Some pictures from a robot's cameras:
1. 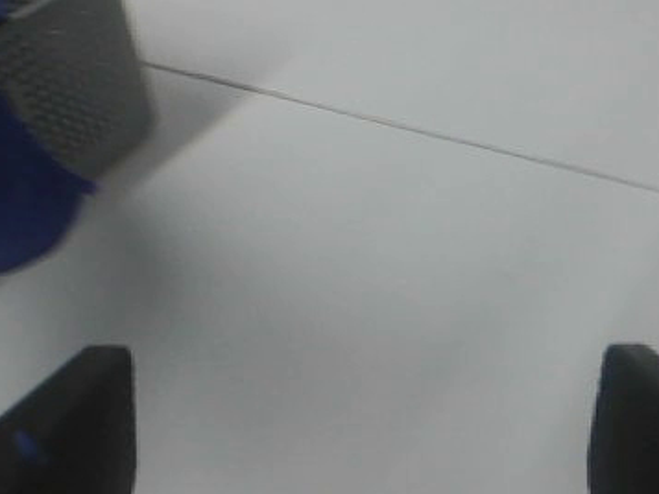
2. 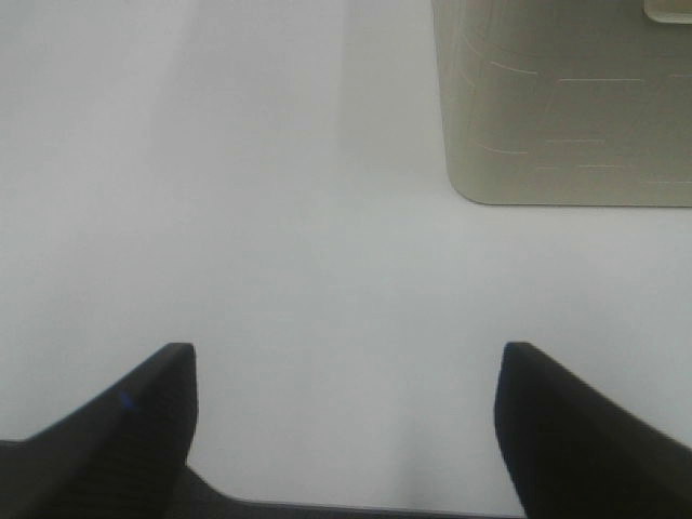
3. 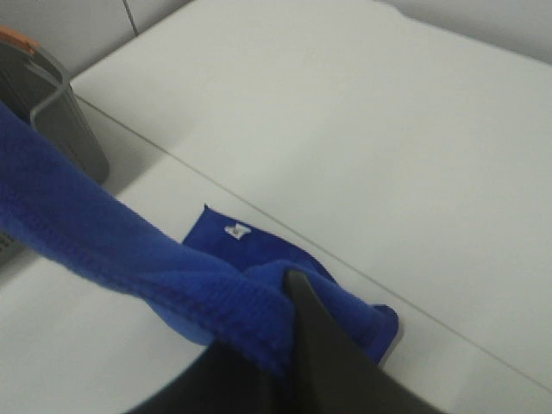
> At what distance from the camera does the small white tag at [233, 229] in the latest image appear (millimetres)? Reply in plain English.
The distance between the lens and the small white tag at [233, 229] in the latest image is 607 millimeters.
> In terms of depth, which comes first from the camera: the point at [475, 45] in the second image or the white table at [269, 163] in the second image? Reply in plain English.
In the comparison between the point at [475, 45] in the second image and the white table at [269, 163] in the second image, the closer to the camera is the point at [475, 45] in the second image.
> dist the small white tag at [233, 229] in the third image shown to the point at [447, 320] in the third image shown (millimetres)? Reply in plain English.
The distance of the small white tag at [233, 229] in the third image shown from the point at [447, 320] in the third image shown is about 297 millimeters.
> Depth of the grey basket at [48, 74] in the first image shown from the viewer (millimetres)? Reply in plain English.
Measured from the camera, the grey basket at [48, 74] in the first image shown is 566 millimeters away.
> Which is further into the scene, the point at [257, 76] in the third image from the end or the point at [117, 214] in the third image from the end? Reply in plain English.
Of the two, the point at [257, 76] in the third image from the end and the point at [117, 214] in the third image from the end, the farther is the point at [257, 76] in the third image from the end.
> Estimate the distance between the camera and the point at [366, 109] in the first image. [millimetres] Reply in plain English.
The camera is separated from the point at [366, 109] in the first image by 653 millimeters.
